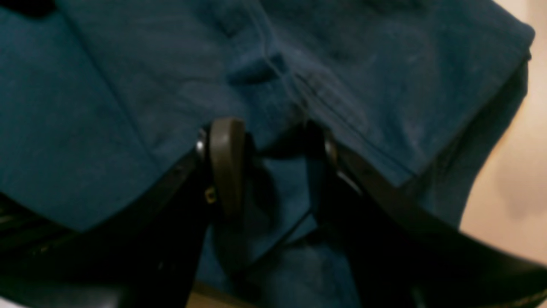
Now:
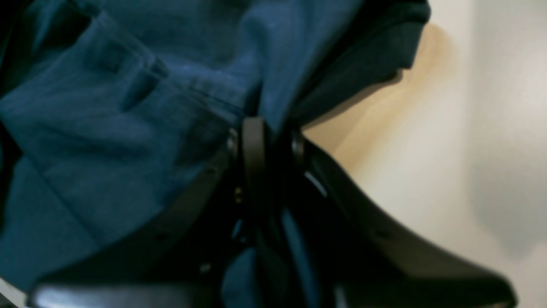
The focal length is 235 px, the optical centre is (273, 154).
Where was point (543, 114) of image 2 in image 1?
[538, 142]
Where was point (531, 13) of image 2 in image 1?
out of view
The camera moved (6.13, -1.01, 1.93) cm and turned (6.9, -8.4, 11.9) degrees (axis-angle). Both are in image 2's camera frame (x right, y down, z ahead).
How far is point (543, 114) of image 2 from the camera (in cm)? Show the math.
Match in image 1: (538, 142)
Lens distortion: too large to triangulate
Estimated depth ≈ 9.7 cm
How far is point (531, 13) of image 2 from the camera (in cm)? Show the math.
Match in image 1: out of view, so can't triangulate
Estimated depth ≈ 10.2 cm
